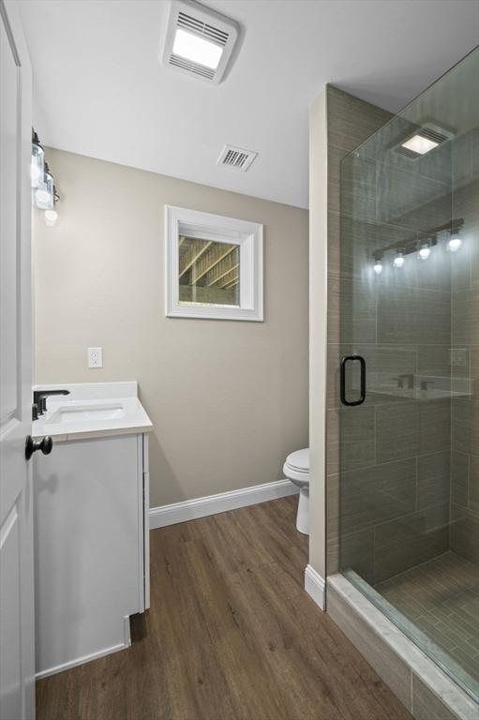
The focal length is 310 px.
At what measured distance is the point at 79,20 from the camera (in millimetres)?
1154

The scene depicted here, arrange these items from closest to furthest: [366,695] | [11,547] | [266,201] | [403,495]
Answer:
[11,547], [366,695], [403,495], [266,201]

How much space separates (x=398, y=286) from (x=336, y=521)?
1168 mm

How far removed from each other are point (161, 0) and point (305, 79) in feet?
2.17

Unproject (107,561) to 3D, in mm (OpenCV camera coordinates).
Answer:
(-513, 781, 1188)

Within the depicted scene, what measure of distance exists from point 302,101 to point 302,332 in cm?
153

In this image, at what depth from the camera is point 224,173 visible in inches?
82.9

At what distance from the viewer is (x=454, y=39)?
125 centimetres

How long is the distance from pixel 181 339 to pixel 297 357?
101 cm

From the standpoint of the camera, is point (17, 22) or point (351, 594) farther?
point (351, 594)

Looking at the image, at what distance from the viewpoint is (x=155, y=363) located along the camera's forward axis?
210cm

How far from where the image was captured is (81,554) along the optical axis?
1152 millimetres

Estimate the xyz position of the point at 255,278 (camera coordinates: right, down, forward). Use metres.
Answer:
(0.12, -0.63, 2.39)

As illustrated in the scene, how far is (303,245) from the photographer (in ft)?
8.43

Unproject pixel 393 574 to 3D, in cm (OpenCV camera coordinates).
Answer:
(78, 108, 154)

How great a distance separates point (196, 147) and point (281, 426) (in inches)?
80.4

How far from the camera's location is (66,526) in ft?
3.70

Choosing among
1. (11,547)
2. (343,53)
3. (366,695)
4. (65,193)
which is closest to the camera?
(11,547)

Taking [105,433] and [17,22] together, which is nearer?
[17,22]

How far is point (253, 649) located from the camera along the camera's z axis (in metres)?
1.24

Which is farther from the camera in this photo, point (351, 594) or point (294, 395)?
point (294, 395)

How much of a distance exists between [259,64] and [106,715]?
2543 millimetres

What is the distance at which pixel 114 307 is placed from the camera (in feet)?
6.51
